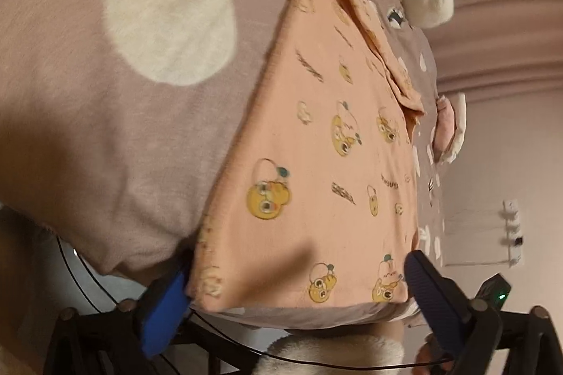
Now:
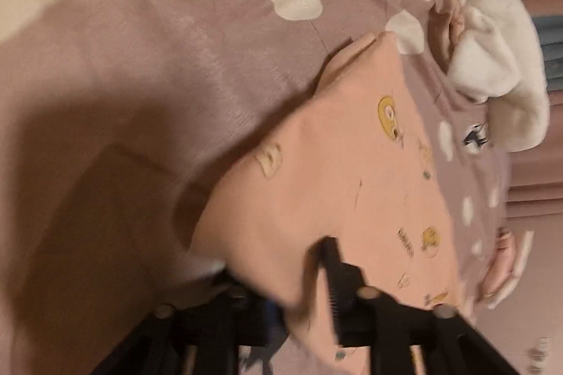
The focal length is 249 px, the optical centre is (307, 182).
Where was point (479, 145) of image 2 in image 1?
[400, 22]
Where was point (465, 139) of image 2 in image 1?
[388, 17]
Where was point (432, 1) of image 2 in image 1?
out of view
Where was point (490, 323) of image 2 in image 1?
[454, 195]
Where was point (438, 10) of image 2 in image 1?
out of view
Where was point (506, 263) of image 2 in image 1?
[449, 121]
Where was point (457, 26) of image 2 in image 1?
out of view
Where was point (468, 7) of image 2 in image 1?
out of view
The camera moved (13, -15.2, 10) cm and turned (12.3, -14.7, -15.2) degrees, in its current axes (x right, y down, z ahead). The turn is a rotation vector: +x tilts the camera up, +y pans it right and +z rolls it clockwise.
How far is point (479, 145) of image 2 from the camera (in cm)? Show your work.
In image 1: (400, 22)
Lens distortion: too large to triangulate
Depth: about 44.6 cm
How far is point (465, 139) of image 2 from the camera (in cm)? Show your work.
In image 1: (388, 17)
Lens distortion: too large to triangulate
Depth: about 43.2 cm
